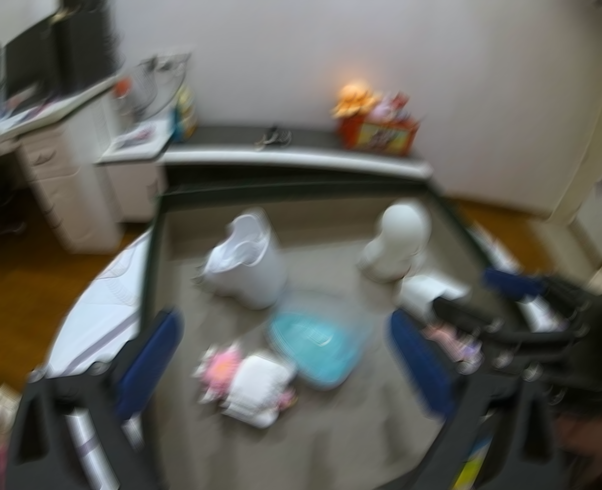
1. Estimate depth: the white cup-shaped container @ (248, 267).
~6.1 inches.
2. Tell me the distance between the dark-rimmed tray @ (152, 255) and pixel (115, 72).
~50.6 inches.
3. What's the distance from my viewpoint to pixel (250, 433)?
~5.1 inches.
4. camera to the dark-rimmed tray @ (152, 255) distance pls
~6.2 inches.
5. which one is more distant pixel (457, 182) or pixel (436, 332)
Pixel (457, 182).
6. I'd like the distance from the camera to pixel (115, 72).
~31.3 inches.
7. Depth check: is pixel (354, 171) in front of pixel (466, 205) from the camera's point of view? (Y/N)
Y.
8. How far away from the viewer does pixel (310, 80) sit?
~40.9 inches.
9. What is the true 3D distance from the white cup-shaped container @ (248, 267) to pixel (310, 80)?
~46.3 inches.
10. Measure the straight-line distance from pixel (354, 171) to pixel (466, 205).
~50.1 inches.
